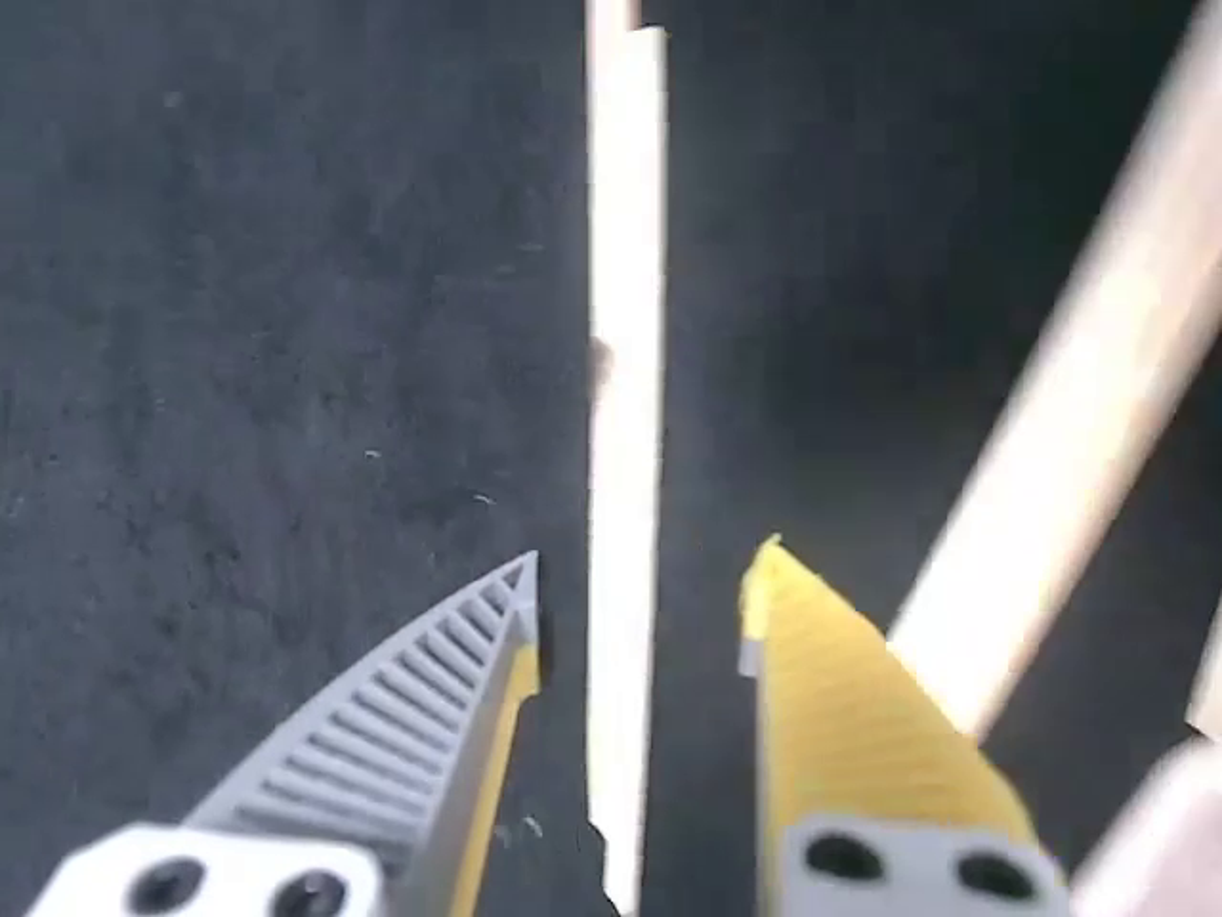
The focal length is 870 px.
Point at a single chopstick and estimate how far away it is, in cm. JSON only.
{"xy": [625, 344], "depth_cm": 18.2}
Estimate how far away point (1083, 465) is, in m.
0.183
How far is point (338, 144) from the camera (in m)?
0.177
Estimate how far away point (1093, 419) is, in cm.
18.1
